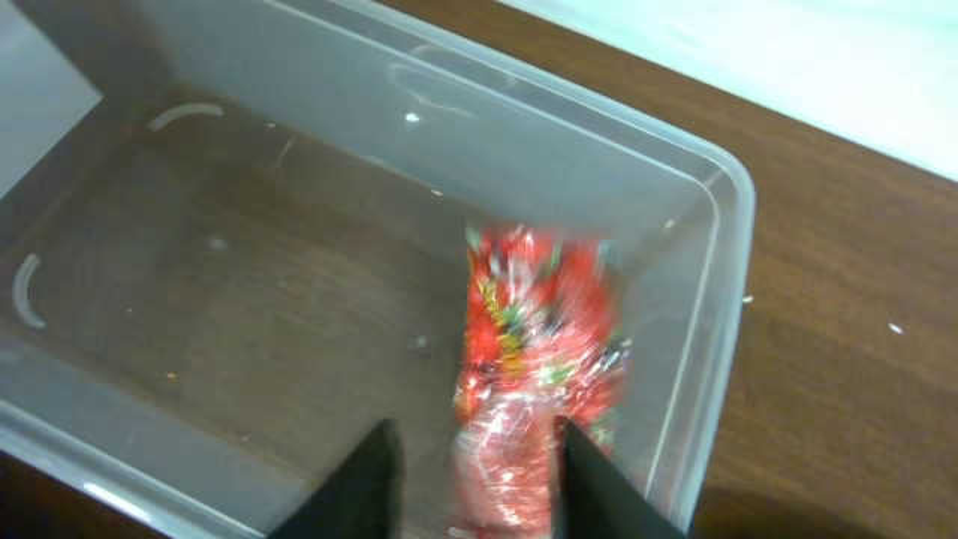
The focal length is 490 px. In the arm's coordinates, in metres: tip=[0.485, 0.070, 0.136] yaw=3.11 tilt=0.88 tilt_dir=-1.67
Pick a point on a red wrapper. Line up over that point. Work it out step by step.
Red wrapper: at (544, 361)
Going straight down, the gripper lands at: (452, 467)
Error right in the image ≈ 0.041 m
Error up in the image ≈ 0.045 m
Image right, in the arm's axes = (cos(yaw), sin(yaw)) = (cos(3.11), sin(3.11)) = (-1.000, 0.032)
Image up, in the arm's axes = (-sin(yaw), cos(yaw)) = (-0.032, -1.000)
Move = error right × image right + error up × image up = 0.041 × (-1.000, 0.032) + 0.045 × (-0.032, -1.000) = (-0.042, -0.044) m
New position = tip + move = (0.485, 0.070) + (-0.042, -0.044) = (0.443, 0.026) m
Distance to move = √((-0.042)² + (-0.044)²) = 0.061 m
Already lined up (within 0.02 m)? 0.061 ≥ 0.02, so no
